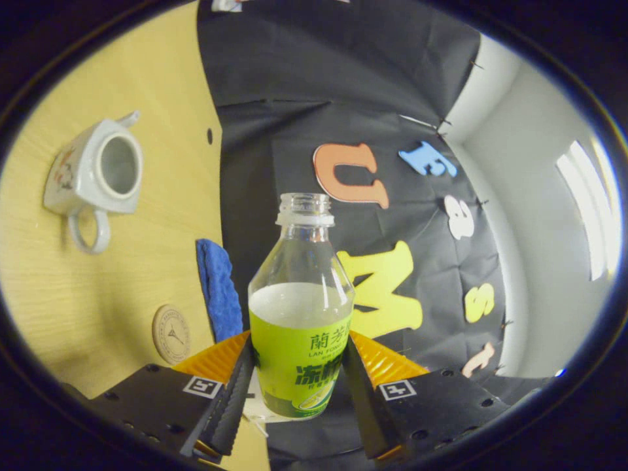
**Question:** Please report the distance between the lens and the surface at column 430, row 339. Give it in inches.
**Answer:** 25 inches.

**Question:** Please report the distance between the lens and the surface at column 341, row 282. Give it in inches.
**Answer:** 4 inches.

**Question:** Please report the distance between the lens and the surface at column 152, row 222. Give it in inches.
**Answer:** 9 inches.

